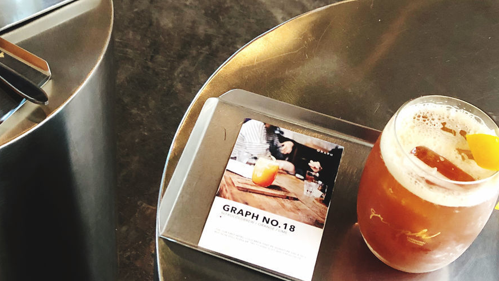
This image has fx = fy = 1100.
[request] How far does the rectangular metal tray at column 343, row 247 sit from the stemless glass at column 426, row 186? A rough figure will do.
[reply] about 10 centimetres
[request] what depth is the stemless glass at column 426, row 186 at
A rough figure will do.
[reply] about 70 centimetres
[request] So how far away from us is the point at column 351, row 29 in this picture? A rough figure will do.
[reply] about 95 centimetres
[request] What's the extra depth of the point at column 357, row 105 beyond the point at column 398, row 246? A rough figure will do.
[reply] about 14 centimetres
[request] Where along the depth axis is the rectangular metal tray at column 343, row 247, counting from the camera? A rough figure will do.
[reply] about 77 centimetres
[request] Tell me how far into the scene the point at column 361, row 254 sits, measured from the camera. A rough figure will do.
[reply] about 77 centimetres
[request] I want to know how far the point at column 351, row 29 is from the point at column 357, row 105. A rough figure will do.
[reply] about 9 centimetres
